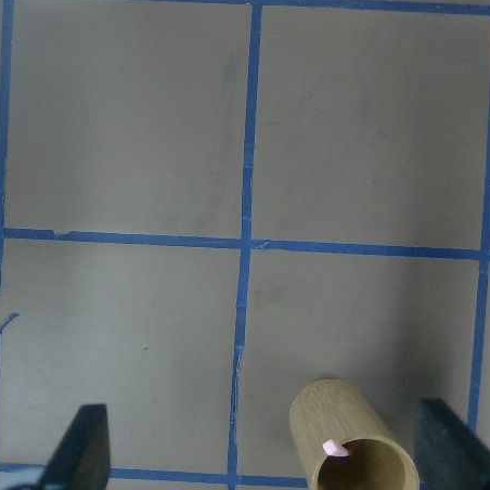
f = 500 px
Looking down the gripper's axis, the fingertips are behind the cylinder at pixel x=329, y=413 by 254 mm.
To line up with the cylinder at pixel x=329, y=413, the gripper must shift right.
